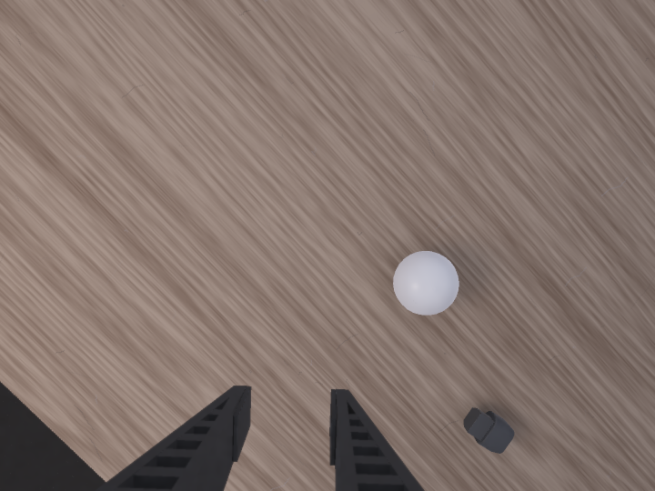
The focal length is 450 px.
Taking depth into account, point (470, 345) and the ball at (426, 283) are 8 centimetres apart.
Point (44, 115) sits 30 centimetres from the camera.
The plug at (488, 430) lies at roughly 31 centimetres from the camera.
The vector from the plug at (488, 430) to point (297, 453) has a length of 14 centimetres.
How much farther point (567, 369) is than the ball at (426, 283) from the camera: 5 centimetres.
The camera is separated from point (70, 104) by 30 centimetres.
